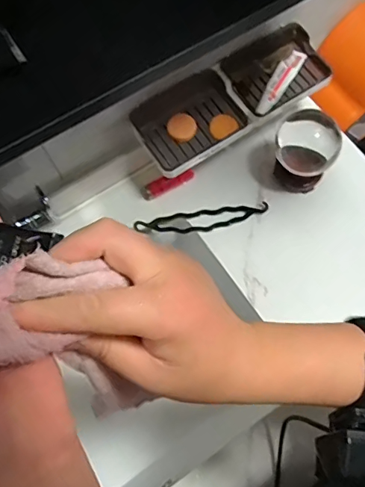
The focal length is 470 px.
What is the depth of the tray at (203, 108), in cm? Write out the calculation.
Opposite edges: (146, 149), (229, 95)
Actual size ~ 13.3 cm
Size in the image = sqrt((229 - 146)**2 + (149 - 95)**2) = 99 px
Distance = focal length * actual size / size in the image = 470 * 13.3 / 99 = 63.1 cm
